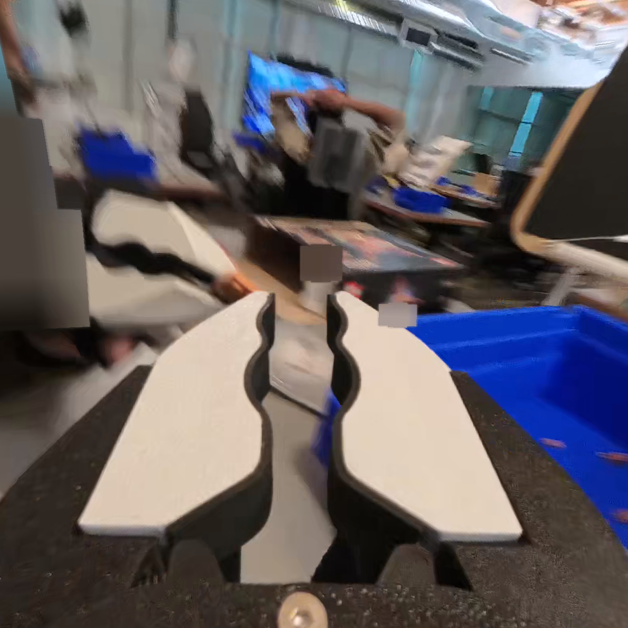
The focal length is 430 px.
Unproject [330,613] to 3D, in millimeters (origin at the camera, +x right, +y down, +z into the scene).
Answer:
(2, 36, 50)

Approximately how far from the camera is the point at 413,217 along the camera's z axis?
8.236ft

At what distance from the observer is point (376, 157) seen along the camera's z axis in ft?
7.541

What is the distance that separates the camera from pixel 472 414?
0.279 ft

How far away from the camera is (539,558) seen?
6.1 centimetres

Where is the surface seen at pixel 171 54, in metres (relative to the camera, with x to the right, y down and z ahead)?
(-1.359, -2.449, 4.050)

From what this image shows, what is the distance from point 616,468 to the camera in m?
0.363

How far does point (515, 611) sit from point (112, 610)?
1.98 inches

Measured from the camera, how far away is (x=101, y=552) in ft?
0.191

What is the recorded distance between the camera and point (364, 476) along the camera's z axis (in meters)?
0.071

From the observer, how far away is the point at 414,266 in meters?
0.656

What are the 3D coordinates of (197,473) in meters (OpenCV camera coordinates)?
(-0.020, 0.027, 0.070)

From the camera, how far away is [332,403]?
285 mm
